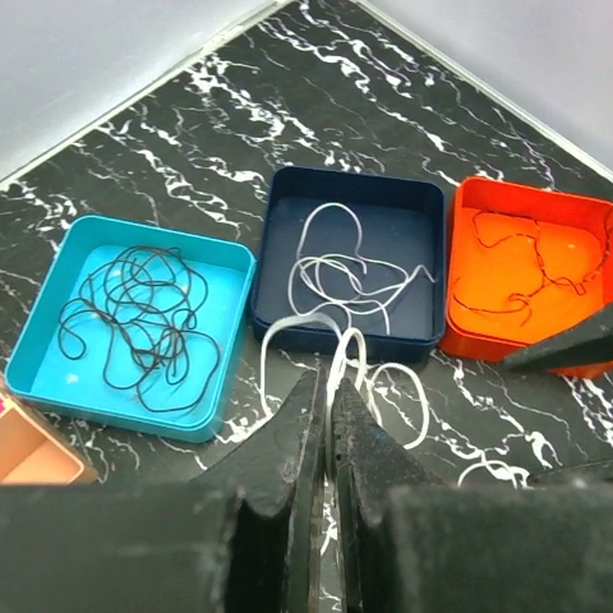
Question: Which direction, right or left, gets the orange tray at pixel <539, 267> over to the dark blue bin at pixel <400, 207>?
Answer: left

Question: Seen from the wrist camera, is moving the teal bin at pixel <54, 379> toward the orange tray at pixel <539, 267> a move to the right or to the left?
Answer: right

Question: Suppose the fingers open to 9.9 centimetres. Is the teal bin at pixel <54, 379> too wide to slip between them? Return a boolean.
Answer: True

